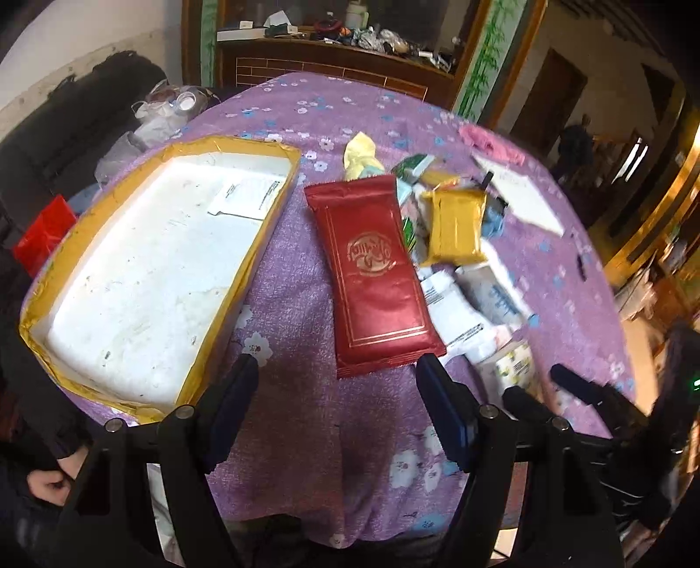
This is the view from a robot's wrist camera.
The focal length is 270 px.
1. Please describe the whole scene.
A table covered with a purple flowered cloth holds a shallow white box with yellow edges and a pile of small packets. Black gripper fingers reach in from the bottom of the view. Behind the table are a dark sofa on the left and a cluttered shelf at the back.
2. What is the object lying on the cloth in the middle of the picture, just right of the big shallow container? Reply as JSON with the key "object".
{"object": "red foil packet"}
3. Point column 156, row 104 is how far from the camera? Reply in plain English.
It's about 696 millimeters away.
4. depth check: the long red foil packet @ column 372, row 271 vs point column 286, row 479, which is farther
Reply in plain English.
The long red foil packet @ column 372, row 271, by depth.
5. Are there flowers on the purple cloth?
Yes, there are.
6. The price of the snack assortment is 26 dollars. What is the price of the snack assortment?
26 dollars
7. What's the camera's distance to the empty yellow-rimmed white box @ column 152, row 271? Reply in plain English.
Close to 192 millimeters.
